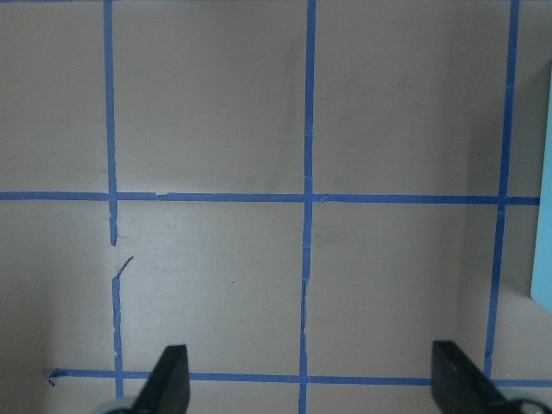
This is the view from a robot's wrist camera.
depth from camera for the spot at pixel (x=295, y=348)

It's roughly 0.526 metres from the lens.

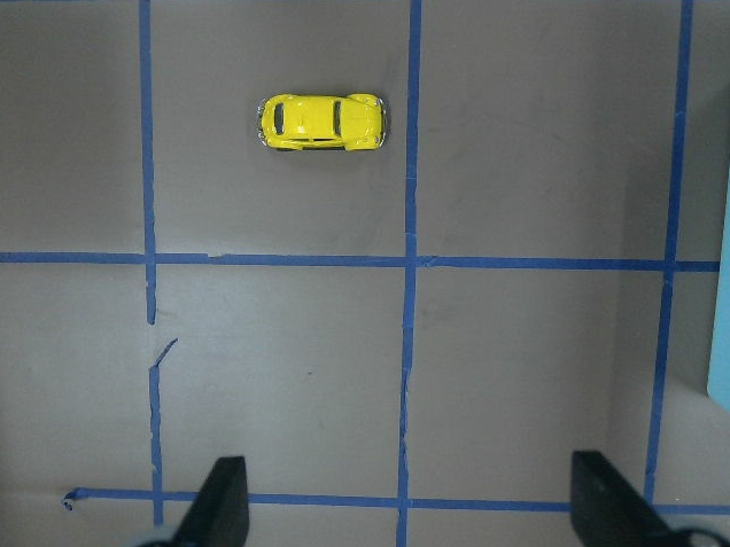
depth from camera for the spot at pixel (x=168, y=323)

It's roughly 0.517 metres from the lens.

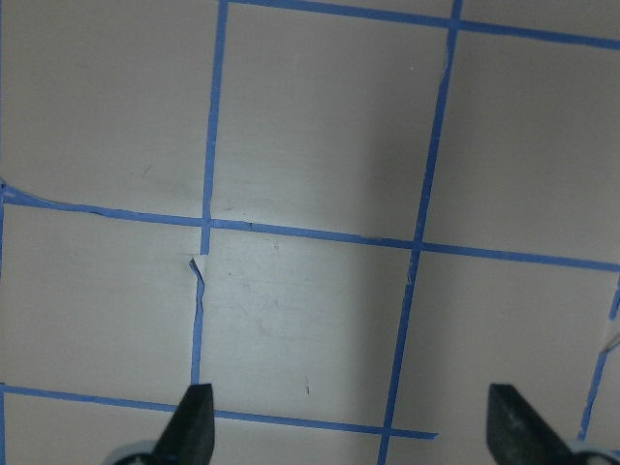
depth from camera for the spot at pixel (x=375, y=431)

It's roughly 0.561 metres from the lens.

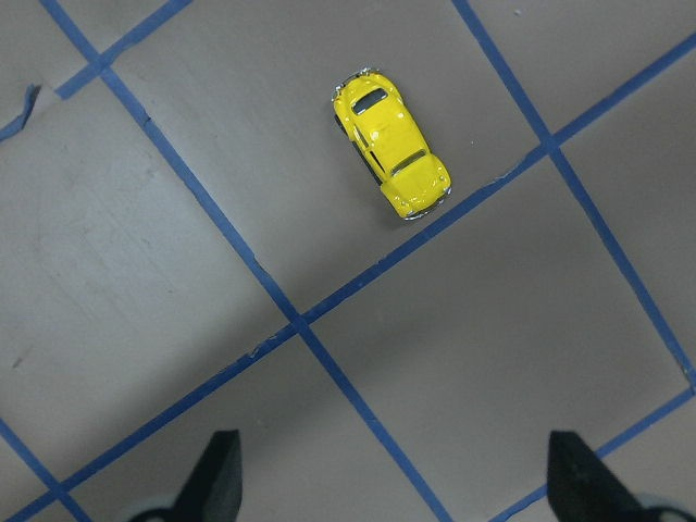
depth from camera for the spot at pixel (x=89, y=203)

It's roughly 0.379 metres from the lens.

